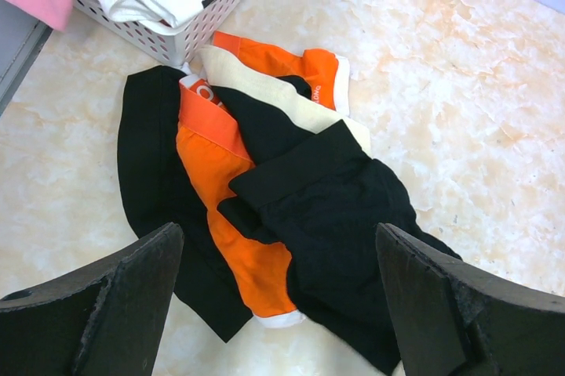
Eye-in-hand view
<question>Does the end effector have to travel left to line up with the black cloth located at (322,191)?
a) Yes b) No</question>
<answer>b</answer>
<question>How far ahead of the fingertips, along the approach axis, is the black cloth located at (322,191)?
a) 11 cm b) 6 cm</question>
<answer>a</answer>
